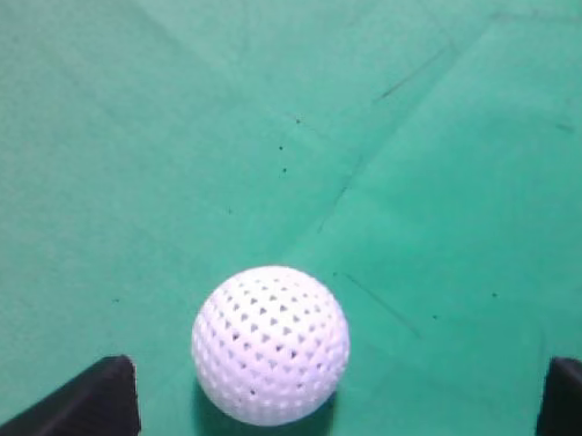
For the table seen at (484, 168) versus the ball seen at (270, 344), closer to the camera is the ball.
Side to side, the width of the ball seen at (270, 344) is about 3.7 centimeters.
